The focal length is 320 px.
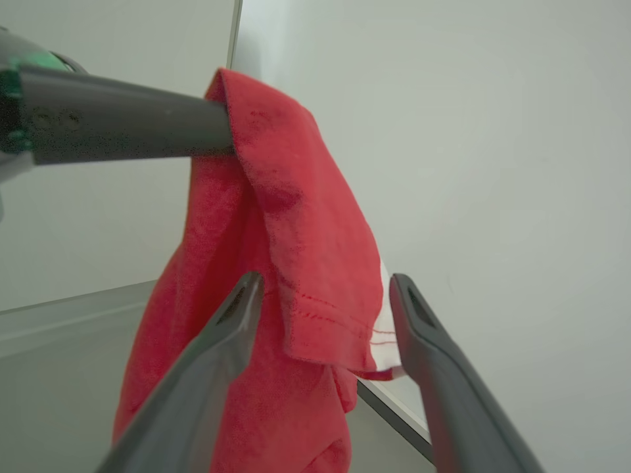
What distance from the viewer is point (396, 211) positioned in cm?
64.8

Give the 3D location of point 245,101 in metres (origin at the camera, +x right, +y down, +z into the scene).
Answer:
(-0.021, -0.040, 0.099)

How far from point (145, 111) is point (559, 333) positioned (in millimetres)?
578

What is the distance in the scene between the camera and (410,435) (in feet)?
2.14

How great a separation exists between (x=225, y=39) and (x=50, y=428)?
854mm

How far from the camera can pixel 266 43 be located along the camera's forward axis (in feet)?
2.93

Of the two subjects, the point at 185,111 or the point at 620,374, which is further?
the point at 620,374

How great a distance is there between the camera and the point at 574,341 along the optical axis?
434mm

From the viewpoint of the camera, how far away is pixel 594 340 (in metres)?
0.42

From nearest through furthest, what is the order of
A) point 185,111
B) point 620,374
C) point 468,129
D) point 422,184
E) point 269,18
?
point 185,111, point 620,374, point 468,129, point 422,184, point 269,18

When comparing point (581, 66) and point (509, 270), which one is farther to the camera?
point (509, 270)

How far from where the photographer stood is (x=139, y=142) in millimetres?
91

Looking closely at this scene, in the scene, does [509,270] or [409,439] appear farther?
[409,439]

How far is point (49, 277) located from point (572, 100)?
2.802 ft

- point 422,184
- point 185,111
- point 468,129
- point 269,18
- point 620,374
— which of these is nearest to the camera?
point 185,111

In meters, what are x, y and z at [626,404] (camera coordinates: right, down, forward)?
(0.436, 0.234, 0.388)

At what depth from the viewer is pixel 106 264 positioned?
0.60 metres

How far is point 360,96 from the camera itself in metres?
0.69

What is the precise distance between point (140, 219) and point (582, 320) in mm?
765

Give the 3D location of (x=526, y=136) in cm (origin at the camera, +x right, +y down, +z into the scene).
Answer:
(31.3, -14.9, 46.5)

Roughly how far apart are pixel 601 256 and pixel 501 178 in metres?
0.18

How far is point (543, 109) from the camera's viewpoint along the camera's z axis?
0.45 meters
